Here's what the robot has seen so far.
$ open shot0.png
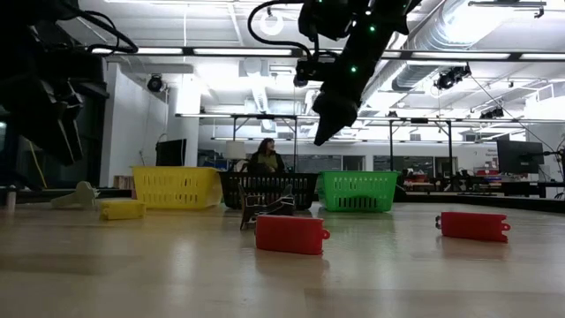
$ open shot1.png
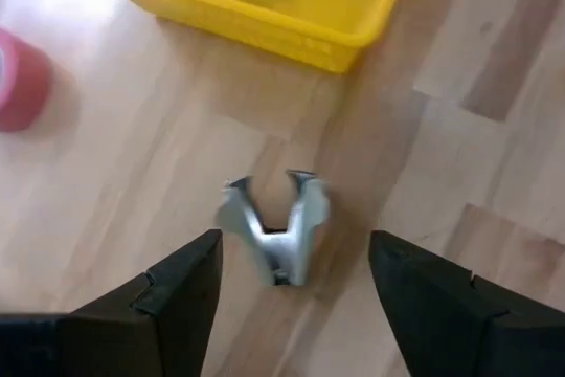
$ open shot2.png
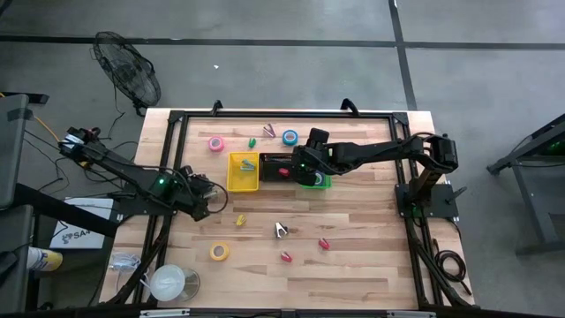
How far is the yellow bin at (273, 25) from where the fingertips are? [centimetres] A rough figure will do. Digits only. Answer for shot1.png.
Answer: 9
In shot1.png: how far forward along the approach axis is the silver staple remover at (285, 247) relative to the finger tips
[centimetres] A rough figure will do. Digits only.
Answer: 5
